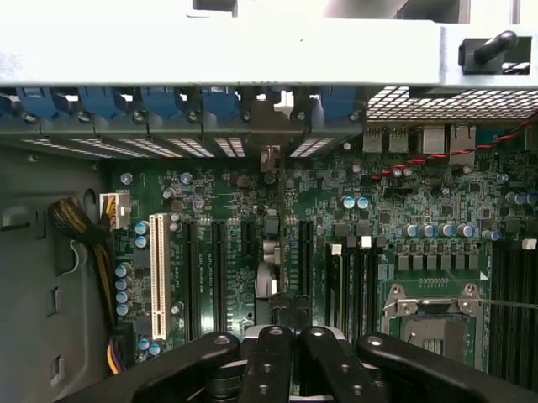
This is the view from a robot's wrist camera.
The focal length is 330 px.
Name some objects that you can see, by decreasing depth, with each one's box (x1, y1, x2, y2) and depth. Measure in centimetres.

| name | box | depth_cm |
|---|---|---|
| green motherboard | [109, 140, 536, 369] | 24.0 |
| black memory slot | [364, 249, 379, 334] | 23.9 |
| blue silver capacitor | [482, 230, 501, 242] | 23.7 |
| black memory slot | [184, 221, 202, 341] | 23.4 |
| black memory slot | [211, 221, 228, 332] | 23.2 |
| blue silver capacitor | [356, 196, 369, 209] | 23.2 |
| black memory slot | [298, 221, 314, 296] | 23.1 |
| blue silver capacitor | [341, 196, 356, 209] | 23.1 |
| blue silver capacitor | [137, 338, 150, 351] | 23.0 |
| blue silver capacitor | [114, 262, 133, 278] | 22.8 |
| blue silver capacitor | [134, 235, 148, 249] | 22.7 |
| blue silver capacitor | [134, 221, 150, 235] | 22.6 |
| white expansion slot | [150, 213, 171, 340] | 22.1 |
| black yellow cable bundle | [48, 197, 121, 374] | 16.4 |
| blue plastic clip | [320, 86, 356, 123] | 11.5 |
| blue plastic clip | [202, 87, 240, 121] | 11.4 |
| blue plastic clip | [141, 86, 184, 119] | 11.3 |
| blue plastic clip | [79, 87, 128, 120] | 11.2 |
| blue plastic clip | [16, 88, 69, 120] | 11.1 |

